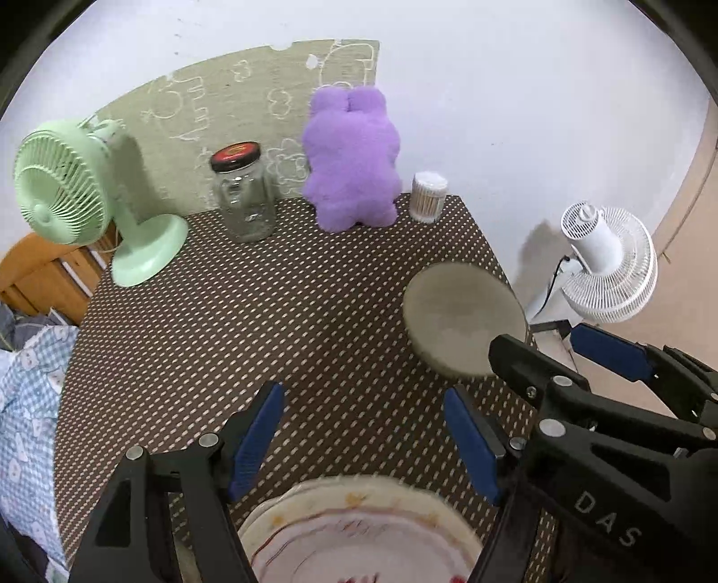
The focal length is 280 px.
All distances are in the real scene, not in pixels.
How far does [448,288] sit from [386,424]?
15.1cm

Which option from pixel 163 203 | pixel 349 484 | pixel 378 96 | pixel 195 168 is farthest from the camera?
pixel 163 203

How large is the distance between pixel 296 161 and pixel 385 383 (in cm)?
37.5

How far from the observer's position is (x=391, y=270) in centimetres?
35.5

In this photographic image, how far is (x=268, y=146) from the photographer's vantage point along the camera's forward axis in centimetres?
37.2

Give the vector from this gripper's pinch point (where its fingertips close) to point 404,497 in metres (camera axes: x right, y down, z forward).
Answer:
(0.032, 0.105, 0.042)

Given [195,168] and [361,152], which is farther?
[195,168]

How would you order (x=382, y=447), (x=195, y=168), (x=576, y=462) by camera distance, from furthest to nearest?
(x=195, y=168) → (x=382, y=447) → (x=576, y=462)

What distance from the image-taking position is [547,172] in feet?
1.452

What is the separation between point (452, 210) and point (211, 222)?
0.425m

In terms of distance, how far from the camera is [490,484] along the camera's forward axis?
0.205 feet

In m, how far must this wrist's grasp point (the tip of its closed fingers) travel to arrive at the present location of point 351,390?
0.141

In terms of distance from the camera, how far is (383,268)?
357 millimetres

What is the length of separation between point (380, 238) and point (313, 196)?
0.114 m

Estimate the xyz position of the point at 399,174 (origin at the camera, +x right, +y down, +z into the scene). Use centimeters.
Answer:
(6.7, -24.7, 44.8)

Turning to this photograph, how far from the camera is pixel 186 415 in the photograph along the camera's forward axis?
0.775 ft

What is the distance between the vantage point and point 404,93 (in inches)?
12.71

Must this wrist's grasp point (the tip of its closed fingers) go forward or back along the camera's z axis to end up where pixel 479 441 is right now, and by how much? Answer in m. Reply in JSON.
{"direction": "back", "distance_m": 0.055}

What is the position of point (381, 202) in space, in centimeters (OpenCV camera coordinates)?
(2.7, -15.2, 36.1)

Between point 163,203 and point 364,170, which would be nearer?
point 364,170

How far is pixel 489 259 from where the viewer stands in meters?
0.379

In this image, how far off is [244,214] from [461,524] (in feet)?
1.355

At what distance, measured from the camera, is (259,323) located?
11.99 inches

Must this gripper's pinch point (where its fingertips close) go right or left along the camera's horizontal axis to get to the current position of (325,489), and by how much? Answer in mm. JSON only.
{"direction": "left", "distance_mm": 27}

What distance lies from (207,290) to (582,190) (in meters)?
0.817

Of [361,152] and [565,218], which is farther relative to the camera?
[565,218]

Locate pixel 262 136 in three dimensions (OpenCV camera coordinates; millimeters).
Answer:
(-158, -280, 354)
